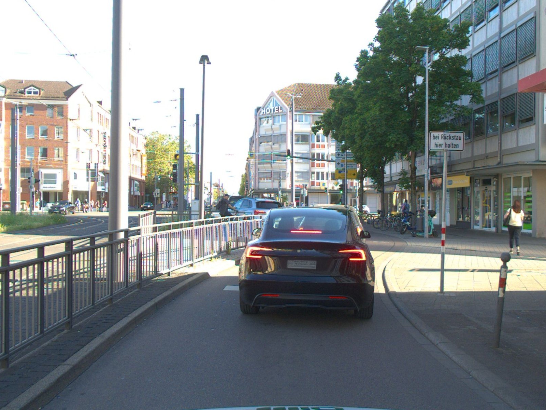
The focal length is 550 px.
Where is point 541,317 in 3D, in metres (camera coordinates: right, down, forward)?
(3.58, 1.43, 7.36)

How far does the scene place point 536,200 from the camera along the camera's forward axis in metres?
25.7

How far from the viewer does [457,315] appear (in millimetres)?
7488

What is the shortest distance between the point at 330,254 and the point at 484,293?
395cm

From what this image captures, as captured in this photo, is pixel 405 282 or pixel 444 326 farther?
pixel 405 282

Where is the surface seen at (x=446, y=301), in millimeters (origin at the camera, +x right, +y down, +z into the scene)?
(2710, 1443, 8637)

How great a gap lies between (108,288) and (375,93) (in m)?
27.0

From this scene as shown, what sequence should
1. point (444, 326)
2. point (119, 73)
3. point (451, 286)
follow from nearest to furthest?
point (444, 326)
point (119, 73)
point (451, 286)

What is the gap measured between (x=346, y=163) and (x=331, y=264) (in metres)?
42.5

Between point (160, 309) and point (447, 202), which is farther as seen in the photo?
point (447, 202)

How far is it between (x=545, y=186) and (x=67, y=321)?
24.7 meters

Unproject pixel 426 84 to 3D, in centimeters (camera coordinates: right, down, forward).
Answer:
(730, -543, 2613)

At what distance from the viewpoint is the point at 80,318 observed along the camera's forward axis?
6.37m

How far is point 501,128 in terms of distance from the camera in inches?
1154

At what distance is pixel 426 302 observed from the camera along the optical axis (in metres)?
8.54

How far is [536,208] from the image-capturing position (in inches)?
1011

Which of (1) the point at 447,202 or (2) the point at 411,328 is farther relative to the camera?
(1) the point at 447,202

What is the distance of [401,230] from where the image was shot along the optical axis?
103ft

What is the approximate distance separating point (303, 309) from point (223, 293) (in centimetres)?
221

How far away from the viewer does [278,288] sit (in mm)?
6893

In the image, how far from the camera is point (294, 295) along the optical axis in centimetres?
682

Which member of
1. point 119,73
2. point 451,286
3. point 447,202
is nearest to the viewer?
point 119,73

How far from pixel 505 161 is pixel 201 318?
84.3 ft
